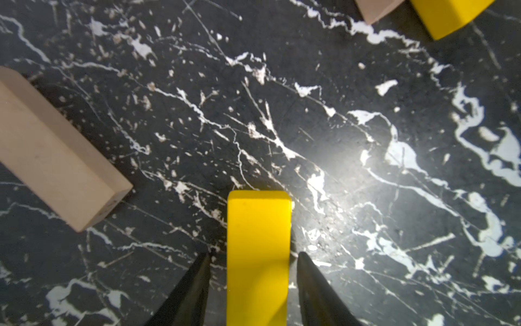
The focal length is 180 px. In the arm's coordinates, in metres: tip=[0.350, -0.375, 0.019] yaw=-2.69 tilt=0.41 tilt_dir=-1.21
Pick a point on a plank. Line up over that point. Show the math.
Plank: at (257, 240)
Going straight down, the gripper lands at: (255, 261)
Offset right in the image ≈ 0.000 m
Offset up in the image ≈ 0.020 m
Image right, in the arm's axes = (cos(yaw), sin(yaw)) = (cos(-2.69), sin(-2.69)) = (-0.900, -0.436)
Image up, in the arm's axes = (-sin(yaw), cos(yaw)) = (0.436, -0.900)
Move = offset right × image right + offset up × image up = 0.000 × (-0.900, -0.436) + 0.020 × (0.436, -0.900) = (0.009, -0.018) m
Target = tip + move = (0.350, -0.375) + (0.009, -0.018) = (0.359, -0.393) m
Length of the move = √(0.009² + (-0.018)²) = 0.02012 m
Already lined up (within 0.02 m)? 0.02012 ≥ 0.02, so no
